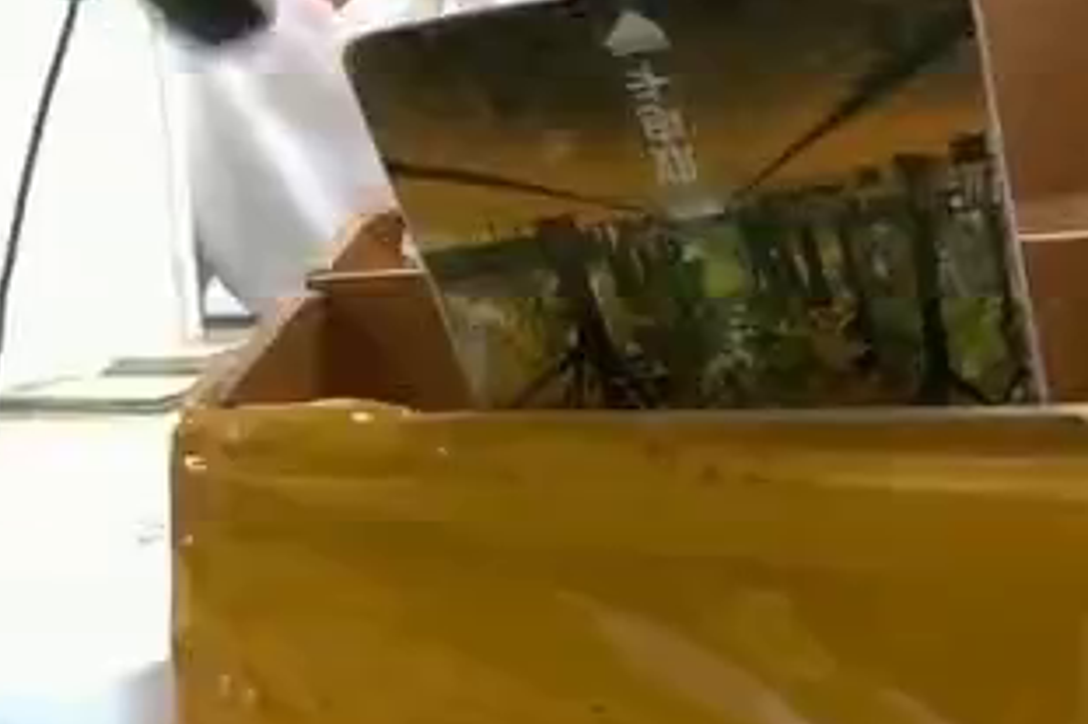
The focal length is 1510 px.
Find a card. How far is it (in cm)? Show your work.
Position in the image: (690, 148)
Edges: (426, 262), (998, 160)
Span in pixels = √((998 - 426)² + (262 - 160)²) = 581 px
Physical span ≈ 5.1 cm
Distance from the camera = focal length × physical span / span in pixels = 1510 × 5.1 / 581 = 13.3 cm
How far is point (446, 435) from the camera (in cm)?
14.7
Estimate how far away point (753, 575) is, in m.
0.135
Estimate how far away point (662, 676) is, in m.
0.139
